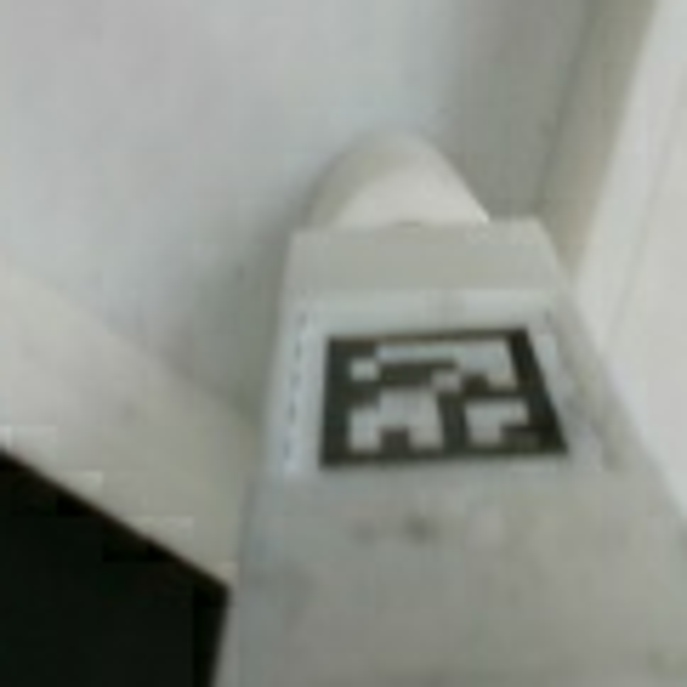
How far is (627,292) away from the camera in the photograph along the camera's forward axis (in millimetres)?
126

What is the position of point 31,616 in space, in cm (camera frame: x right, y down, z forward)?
(-5.3, 2.6, 15.7)

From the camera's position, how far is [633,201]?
12.5 centimetres

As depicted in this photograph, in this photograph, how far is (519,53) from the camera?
146mm

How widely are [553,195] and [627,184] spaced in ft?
0.062

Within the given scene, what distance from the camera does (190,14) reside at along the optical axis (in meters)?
0.142

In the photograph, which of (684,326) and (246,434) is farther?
(246,434)

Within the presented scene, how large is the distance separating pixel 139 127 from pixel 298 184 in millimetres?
26

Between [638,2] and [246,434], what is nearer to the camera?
[638,2]

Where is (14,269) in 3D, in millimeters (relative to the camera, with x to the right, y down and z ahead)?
(-52, -7, 146)

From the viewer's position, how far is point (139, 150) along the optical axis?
145mm

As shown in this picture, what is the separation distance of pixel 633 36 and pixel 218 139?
6.5cm

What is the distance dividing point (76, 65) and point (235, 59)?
0.024 meters

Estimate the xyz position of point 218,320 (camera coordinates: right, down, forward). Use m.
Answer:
(-0.021, -0.002, 0.150)

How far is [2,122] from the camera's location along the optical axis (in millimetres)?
143

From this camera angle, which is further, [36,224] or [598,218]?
[36,224]

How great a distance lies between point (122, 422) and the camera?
141 mm

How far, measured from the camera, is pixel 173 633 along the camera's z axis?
0.521 ft

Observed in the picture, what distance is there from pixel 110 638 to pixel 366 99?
0.226ft

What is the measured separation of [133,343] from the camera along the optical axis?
0.490 ft

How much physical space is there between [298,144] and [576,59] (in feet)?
0.153
